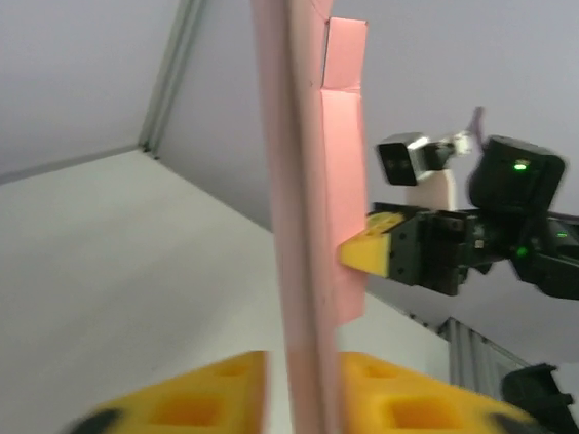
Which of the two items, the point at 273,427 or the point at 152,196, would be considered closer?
the point at 273,427

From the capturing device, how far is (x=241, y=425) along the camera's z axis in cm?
6.4

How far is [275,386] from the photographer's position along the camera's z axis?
475 millimetres

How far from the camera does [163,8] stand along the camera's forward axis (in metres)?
0.669

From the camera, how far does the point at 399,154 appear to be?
0.304m

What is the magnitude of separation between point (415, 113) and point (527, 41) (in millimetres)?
183

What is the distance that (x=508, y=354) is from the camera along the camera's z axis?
776 mm

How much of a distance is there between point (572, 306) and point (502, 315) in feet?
0.383

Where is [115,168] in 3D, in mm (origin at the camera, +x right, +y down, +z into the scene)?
(-305, -84, 709)

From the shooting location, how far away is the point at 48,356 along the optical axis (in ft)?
1.273

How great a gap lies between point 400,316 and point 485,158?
467 mm

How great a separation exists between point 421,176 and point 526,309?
1.932ft

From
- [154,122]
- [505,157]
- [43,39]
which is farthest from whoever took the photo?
[154,122]

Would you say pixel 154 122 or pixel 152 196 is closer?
pixel 152 196

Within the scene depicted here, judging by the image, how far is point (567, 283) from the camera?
314 millimetres

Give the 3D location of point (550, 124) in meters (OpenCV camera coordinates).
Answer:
(0.400, -0.142, 0.605)

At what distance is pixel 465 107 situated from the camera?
2.084ft

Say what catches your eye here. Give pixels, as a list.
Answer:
- sheet (300,232)
